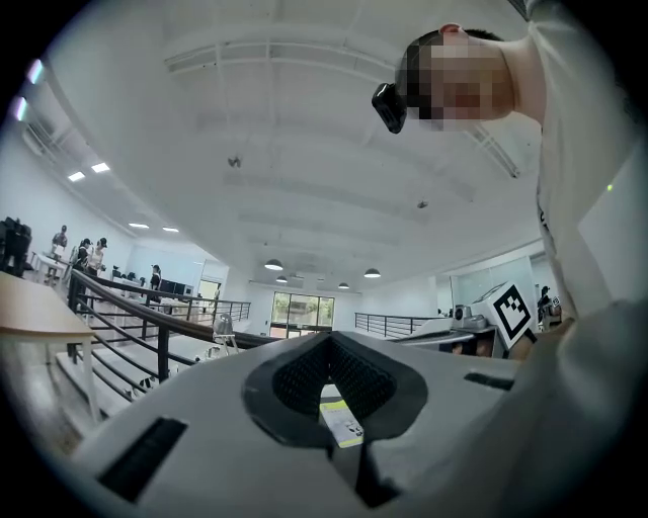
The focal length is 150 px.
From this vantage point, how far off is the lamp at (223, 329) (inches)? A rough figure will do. ~15 inches
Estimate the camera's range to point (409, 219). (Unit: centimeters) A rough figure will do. ~393 centimeters
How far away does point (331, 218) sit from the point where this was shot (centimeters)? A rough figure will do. ~431 centimeters
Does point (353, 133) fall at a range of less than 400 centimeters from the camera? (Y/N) Y
